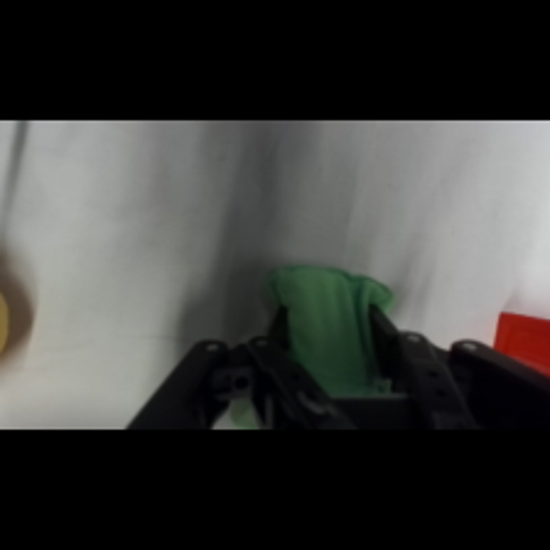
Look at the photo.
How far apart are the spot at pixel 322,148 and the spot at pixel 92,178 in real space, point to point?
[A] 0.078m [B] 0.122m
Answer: [B] 0.122m
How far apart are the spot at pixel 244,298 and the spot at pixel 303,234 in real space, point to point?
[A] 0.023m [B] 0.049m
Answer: [B] 0.049m
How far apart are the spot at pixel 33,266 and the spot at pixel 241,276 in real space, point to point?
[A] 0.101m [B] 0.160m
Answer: [A] 0.101m
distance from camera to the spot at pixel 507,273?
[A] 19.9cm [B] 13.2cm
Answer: [A] 19.9cm
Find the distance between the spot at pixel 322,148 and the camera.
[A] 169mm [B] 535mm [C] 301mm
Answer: [A] 169mm
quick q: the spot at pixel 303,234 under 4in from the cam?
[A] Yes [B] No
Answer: [B] No
